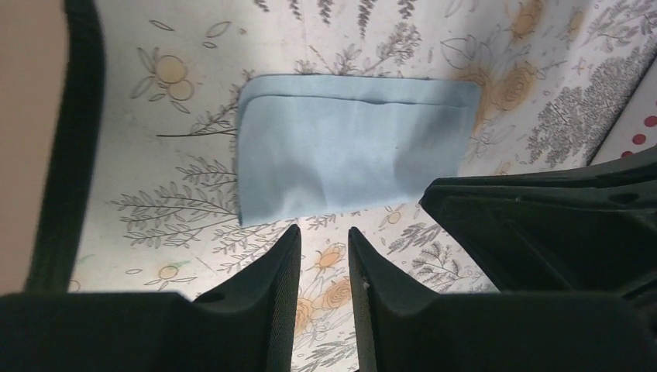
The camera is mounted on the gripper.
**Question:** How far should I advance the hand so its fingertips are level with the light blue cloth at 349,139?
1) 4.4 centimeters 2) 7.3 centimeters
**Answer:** 1

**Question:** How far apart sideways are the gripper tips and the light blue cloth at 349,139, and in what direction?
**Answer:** Right: 1.2 centimeters.

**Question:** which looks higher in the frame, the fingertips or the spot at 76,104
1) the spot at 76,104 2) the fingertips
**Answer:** 1

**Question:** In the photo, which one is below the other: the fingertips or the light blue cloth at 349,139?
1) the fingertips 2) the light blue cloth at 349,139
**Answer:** 1

